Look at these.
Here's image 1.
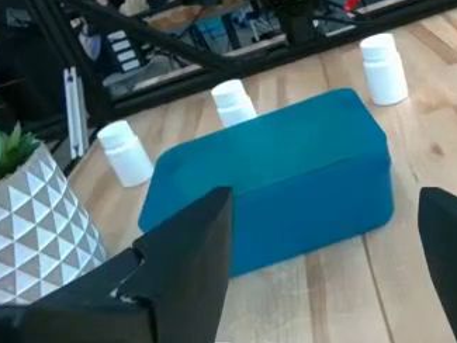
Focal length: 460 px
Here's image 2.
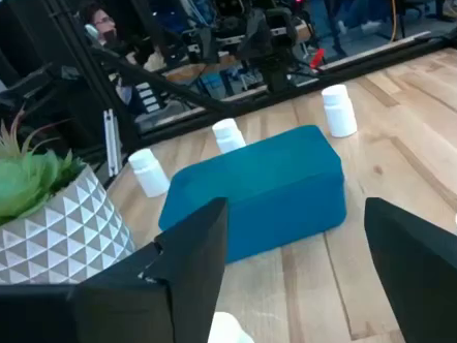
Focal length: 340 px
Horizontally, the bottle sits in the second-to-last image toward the left.
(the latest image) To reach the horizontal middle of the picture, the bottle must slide right.
